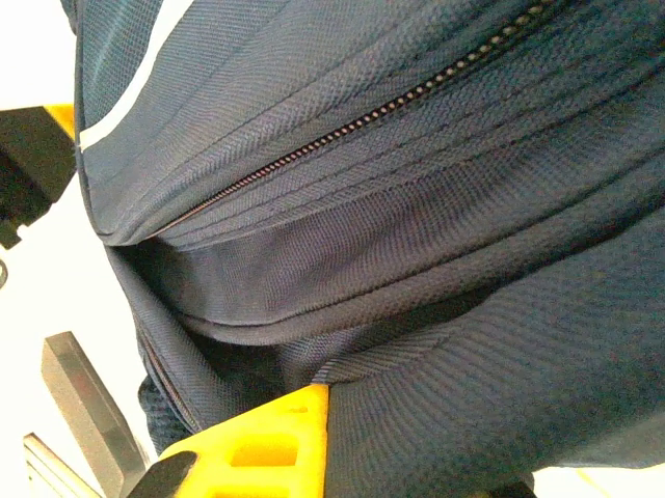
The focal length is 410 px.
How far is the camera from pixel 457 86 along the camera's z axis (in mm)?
84

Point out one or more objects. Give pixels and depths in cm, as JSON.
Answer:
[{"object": "closed zipper", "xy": [365, 118], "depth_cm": 9.2}]

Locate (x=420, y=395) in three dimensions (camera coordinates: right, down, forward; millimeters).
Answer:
(15, 24, 69)

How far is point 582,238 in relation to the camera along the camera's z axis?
78 millimetres

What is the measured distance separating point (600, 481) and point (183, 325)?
0.168m

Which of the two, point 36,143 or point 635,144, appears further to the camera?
point 36,143

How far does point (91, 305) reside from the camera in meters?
0.420

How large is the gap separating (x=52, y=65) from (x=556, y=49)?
0.469 meters

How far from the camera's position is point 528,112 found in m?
0.083

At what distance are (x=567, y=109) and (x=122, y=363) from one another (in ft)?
1.401

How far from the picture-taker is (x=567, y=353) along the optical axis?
0.200ft

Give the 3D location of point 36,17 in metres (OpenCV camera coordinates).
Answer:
(-0.289, -0.230, 0.398)

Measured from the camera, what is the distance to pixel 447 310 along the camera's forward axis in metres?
0.094

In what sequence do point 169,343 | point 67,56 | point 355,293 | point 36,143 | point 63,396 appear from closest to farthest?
point 355,293
point 169,343
point 36,143
point 67,56
point 63,396

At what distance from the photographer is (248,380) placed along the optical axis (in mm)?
130

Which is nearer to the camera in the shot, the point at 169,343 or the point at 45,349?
the point at 169,343

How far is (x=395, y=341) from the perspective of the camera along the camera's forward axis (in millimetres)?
93

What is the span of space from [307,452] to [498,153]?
71mm
